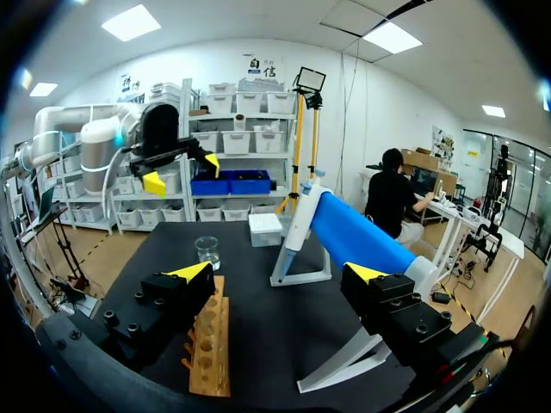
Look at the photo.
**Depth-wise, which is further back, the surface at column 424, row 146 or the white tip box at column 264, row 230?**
The more distant is the surface at column 424, row 146.

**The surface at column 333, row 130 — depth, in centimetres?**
236.7 cm, roughly.

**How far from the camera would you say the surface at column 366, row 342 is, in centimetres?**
The camera is 11.5 cm from the surface at column 366, row 342.

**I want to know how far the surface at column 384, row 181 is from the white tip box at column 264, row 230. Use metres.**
Best guess: 1.169 m.

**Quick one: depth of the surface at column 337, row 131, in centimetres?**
It's 237.8 cm away.

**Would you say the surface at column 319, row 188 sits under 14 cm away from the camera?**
no

